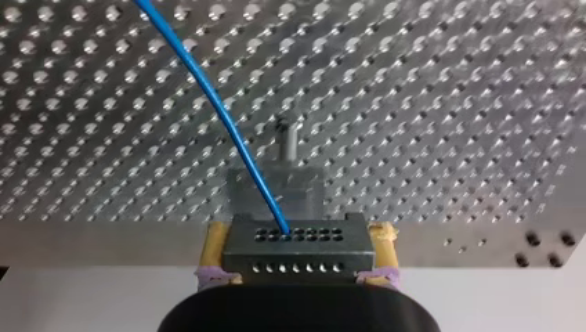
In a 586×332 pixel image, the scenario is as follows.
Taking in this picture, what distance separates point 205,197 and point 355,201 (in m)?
0.12

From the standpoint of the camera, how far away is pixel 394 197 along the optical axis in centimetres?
33.0

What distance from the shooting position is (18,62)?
0.26 metres

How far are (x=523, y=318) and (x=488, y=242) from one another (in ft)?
0.45

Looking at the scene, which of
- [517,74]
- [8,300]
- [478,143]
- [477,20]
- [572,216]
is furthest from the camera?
[8,300]

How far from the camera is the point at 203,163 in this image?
31.1 cm

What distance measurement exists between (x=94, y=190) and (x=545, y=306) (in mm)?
440

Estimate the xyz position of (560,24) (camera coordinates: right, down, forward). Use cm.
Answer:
(15.2, -8.8, 23.9)

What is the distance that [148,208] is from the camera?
1.141ft

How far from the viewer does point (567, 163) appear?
1.001 feet

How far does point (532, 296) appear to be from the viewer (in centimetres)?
41.3

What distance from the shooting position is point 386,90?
0.886ft

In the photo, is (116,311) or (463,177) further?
(116,311)

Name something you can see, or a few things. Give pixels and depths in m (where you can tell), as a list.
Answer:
- short pin (285, 141): 0.279 m
- grey block (304, 184)
- blue cable (214, 103)
- connector (295, 264)

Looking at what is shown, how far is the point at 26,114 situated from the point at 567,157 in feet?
1.25

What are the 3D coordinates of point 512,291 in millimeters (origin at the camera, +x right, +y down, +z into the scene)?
(211, 110, 407)

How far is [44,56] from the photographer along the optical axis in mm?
259

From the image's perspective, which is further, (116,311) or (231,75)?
(116,311)
